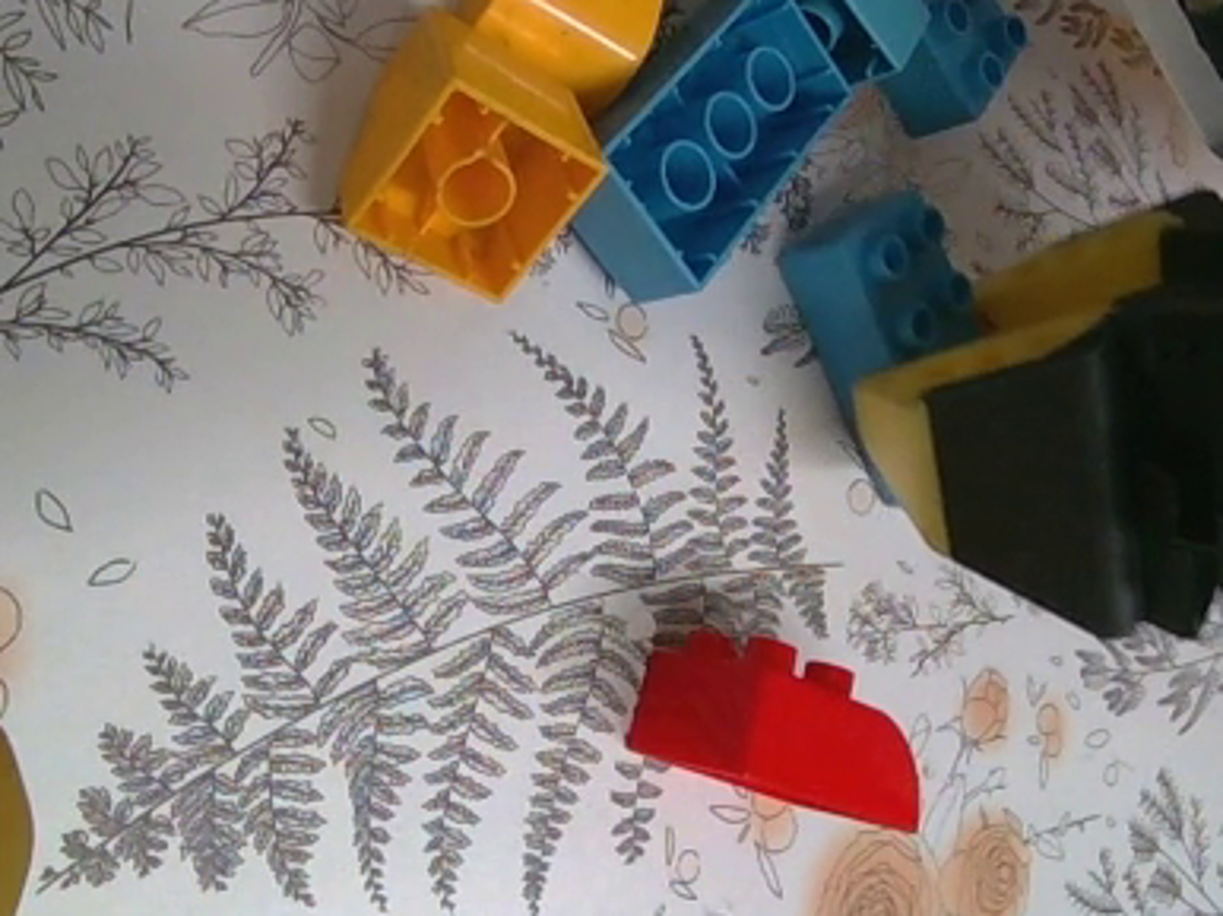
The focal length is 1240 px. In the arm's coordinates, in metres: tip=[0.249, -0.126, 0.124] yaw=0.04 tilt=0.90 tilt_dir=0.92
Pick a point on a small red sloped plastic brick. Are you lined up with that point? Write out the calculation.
Small red sloped plastic brick: pixel (777, 724)
Going straight down, the gripper lands at: (160, 676)
Error right in the image ≈ 0.096 m
Error up in the image ≈ -0.012 m
Image right, in the arm's axes = (cos(yaw), sin(yaw)) = (cos(0.04), sin(0.04)) = (0.999, 0.040)
Image up, in the arm's axes = (-sin(yaw), cos(yaw)) = (-0.040, 0.999)
Move = error right × image right + error up × image up = 0.096 × (0.999, 0.040) + (-0.012) × (-0.040, 0.999) = (0.096, -0.008) m
New position = tip + move = (0.249, -0.126) + (0.096, -0.008) = (0.345, -0.134) m
Distance to move = √(0.096² + (-0.008)²) = 0.096 m
Lined up (within 0.02 m)? 0.096 ≥ 0.02, so no
